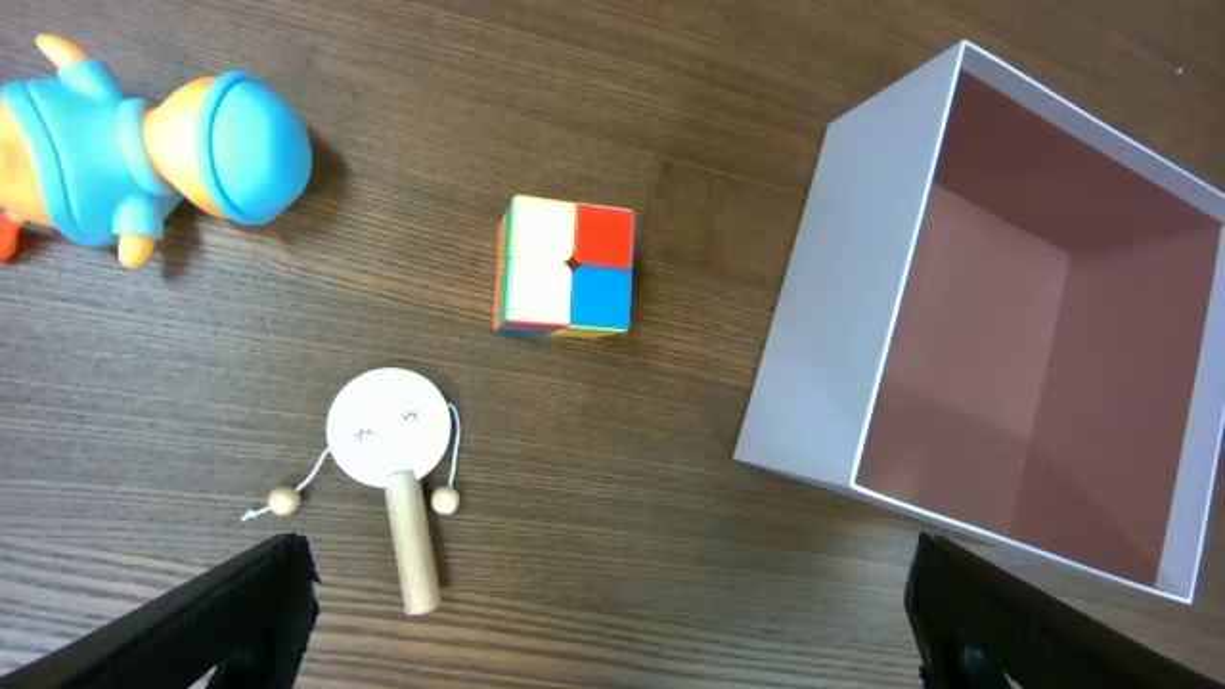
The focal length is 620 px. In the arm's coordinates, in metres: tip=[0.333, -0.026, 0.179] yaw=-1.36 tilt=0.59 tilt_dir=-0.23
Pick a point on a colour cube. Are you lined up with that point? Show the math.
Colour cube: at (563, 240)
Going straight down, the gripper lands at: (492, 450)
Error right in the picture ~ 0.022 m
Error up in the picture ~ 0.086 m
Picture right, in the arm's axes = (cos(yaw), sin(yaw)) = (cos(-1.36), sin(-1.36)) = (0.209, -0.978)
Picture up, in the arm's axes = (-sin(yaw), cos(yaw)) = (0.978, 0.209)
Move = error right * picture right + error up * picture up = 0.022 * (0.209, -0.978) + 0.086 * (0.978, 0.209) = (0.089, -0.004) m
New position = tip + move = (0.333, -0.026) + (0.089, -0.004) = (0.422, -0.030) m
Length of the move = sqrt(0.089**2 + (-0.004)**2) = 0.089 m
Lined up (within 0.02 m)? 0.089 >= 0.02, so no
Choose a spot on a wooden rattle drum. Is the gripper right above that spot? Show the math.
Wooden rattle drum: at (389, 418)
Going straight down, the gripper lands at: (492, 450)
Error right in the picture ~ -0.044 m
Error up in the picture ~ 0.015 m
Picture right, in the arm's axes = (cos(yaw), sin(yaw)) = (cos(-1.36), sin(-1.36)) = (0.209, -0.978)
Picture up, in the arm's axes = (-sin(yaw), cos(yaw)) = (0.978, 0.209)
Move = error right * picture right + error up * picture up = -0.044 * (0.209, -0.978) + 0.015 * (0.978, 0.209) = (0.005, 0.046) m
New position = tip + move = (0.333, -0.026) + (0.005, 0.046) = (0.338, 0.020) m
Length of the move = sqrt(0.005**2 + 0.046**2) = 0.046 m
Lined up (within 0.02 m)? 0.046 >= 0.02, so no
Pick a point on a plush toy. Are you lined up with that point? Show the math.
Plush toy: at (108, 155)
Going straight down, the gripper lands at: (492, 450)
Error right in the picture ~ -0.139 m
Error up in the picture ~ 0.106 m
Picture right, in the arm's axes = (cos(yaw), sin(yaw)) = (cos(-1.36), sin(-1.36)) = (0.209, -0.978)
Picture up, in the arm's axes = (-sin(yaw), cos(yaw)) = (0.978, 0.209)
Move = error right * picture right + error up * picture up = -0.139 * (0.209, -0.978) + 0.106 * (0.978, 0.209) = (0.075, 0.158) m
New position = tip + move = (0.333, -0.026) + (0.075, 0.158) = (0.408, 0.132) m
Length of the move = sqrt(0.075**2 + 0.158**2) = 0.175 m
Lined up (within 0.02 m)? 0.175 >= 0.02, so no
